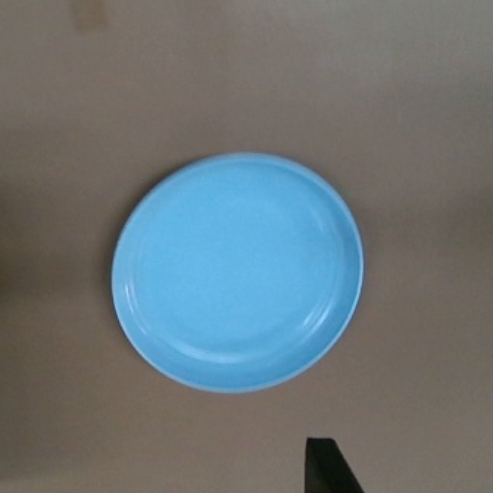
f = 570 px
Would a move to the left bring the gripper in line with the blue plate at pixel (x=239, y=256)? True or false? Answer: False.
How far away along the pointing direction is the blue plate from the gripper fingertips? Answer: 0.297 meters.
